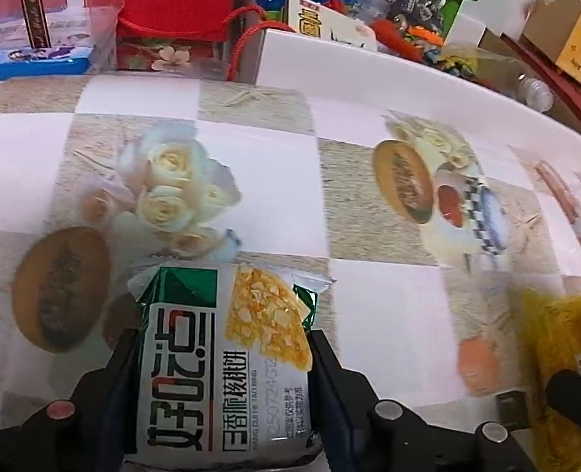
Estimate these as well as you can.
What's nearer the camera in this picture, the green-and-white cracker pack seen at (225,368) or the spot at pixel (234,26)? green-and-white cracker pack seen at (225,368)
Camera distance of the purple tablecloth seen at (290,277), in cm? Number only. Purple tablecloth not visible.
Determine whether the spot at pixel (16,415) is positioned at a distance of less than 4.4 cm from the camera. No.
